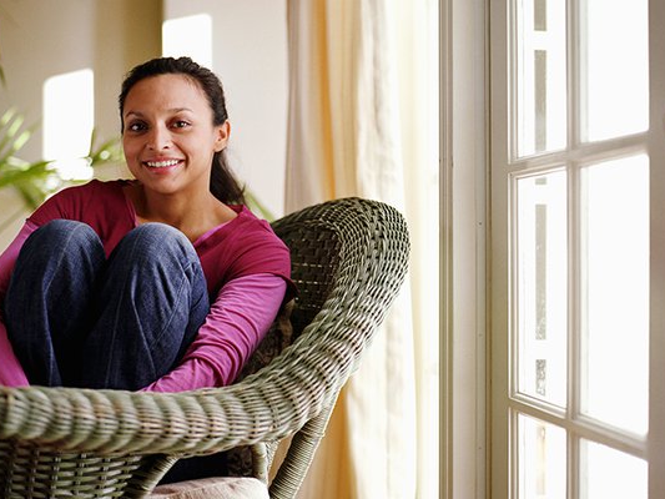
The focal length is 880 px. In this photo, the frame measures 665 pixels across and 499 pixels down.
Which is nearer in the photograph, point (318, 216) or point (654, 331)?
point (654, 331)

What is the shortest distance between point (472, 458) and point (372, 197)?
25.6 inches

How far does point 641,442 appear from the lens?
1420mm

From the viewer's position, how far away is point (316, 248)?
1.82m

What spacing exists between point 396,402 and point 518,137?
0.67 metres

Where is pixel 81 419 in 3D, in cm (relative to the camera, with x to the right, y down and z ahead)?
(-28, 19, 98)

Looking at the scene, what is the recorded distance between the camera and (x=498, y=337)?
1.98 meters

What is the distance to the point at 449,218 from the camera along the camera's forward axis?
204 centimetres

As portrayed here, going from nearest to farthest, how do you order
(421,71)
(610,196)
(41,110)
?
(610,196), (421,71), (41,110)

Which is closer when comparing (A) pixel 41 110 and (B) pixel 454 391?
(B) pixel 454 391

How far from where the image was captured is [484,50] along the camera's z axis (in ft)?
6.77

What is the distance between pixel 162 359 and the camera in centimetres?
134

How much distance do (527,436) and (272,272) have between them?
2.32 feet

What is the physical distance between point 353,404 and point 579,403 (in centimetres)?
61

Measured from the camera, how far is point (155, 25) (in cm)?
317

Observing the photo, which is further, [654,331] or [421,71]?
[421,71]

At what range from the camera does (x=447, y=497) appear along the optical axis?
2059 mm

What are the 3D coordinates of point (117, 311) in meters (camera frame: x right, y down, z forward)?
(-0.32, 0.09, 1.31)

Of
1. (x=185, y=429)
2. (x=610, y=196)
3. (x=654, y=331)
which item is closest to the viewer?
(x=185, y=429)

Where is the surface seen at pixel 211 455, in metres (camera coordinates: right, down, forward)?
(-0.20, 0.34, 1.44)

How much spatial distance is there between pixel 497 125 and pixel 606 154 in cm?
48

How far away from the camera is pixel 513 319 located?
192 centimetres

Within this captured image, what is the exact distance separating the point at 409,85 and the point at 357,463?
93 cm
